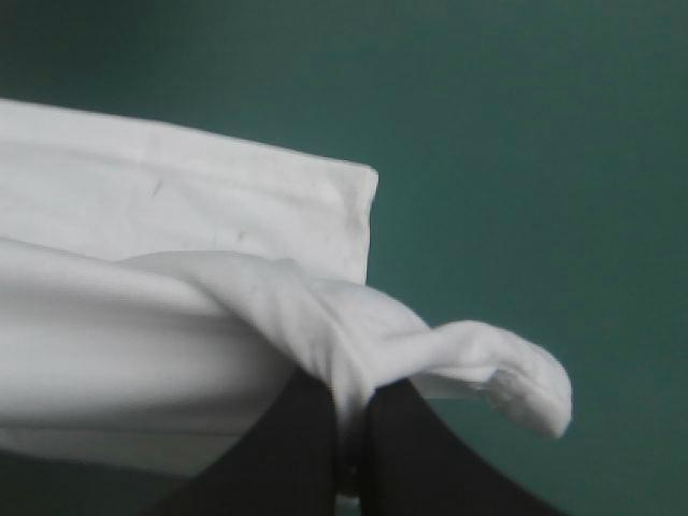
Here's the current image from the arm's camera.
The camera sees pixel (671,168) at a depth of 33.3 centimeters.
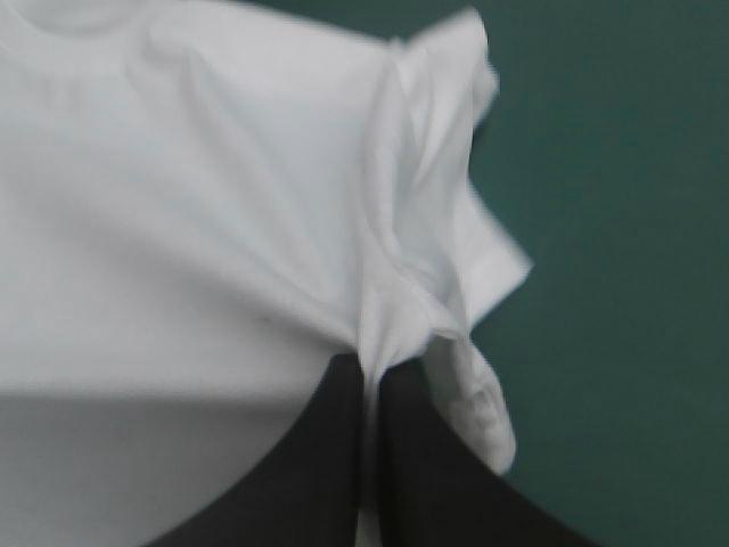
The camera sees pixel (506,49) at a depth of 30.7 centimeters.
